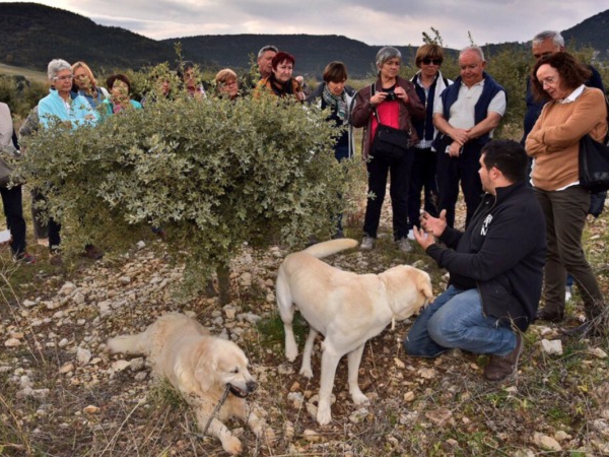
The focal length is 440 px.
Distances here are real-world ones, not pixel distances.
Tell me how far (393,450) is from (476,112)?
14.7 ft

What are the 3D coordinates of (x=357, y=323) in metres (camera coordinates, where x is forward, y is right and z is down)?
(3.66, 0.44, 0.78)

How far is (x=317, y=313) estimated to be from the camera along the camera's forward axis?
390 cm

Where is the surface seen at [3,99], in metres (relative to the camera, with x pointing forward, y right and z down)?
(25.53, -17.55, -7.55)

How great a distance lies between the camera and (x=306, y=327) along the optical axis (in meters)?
4.80

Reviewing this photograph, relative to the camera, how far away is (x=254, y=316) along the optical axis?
4971 mm

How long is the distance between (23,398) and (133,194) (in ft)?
6.62

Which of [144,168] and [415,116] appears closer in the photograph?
[144,168]

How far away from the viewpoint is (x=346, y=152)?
6.84 meters

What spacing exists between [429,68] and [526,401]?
4737 mm

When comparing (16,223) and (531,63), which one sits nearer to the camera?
(16,223)

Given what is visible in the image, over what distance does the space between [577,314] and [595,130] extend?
203cm

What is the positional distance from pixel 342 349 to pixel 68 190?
2.83 m

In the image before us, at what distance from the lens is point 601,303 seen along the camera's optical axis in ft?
14.4

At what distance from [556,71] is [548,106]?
414mm

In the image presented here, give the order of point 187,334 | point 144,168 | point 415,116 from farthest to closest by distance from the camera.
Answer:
point 415,116 → point 187,334 → point 144,168

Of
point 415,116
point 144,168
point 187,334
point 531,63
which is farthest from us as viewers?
point 531,63

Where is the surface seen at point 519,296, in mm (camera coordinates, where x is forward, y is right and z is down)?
(3845, 1847, 581)

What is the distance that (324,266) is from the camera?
4.22m

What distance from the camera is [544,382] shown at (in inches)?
148

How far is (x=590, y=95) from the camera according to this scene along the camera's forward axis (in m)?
4.08

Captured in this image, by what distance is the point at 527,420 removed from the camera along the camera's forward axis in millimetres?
3433
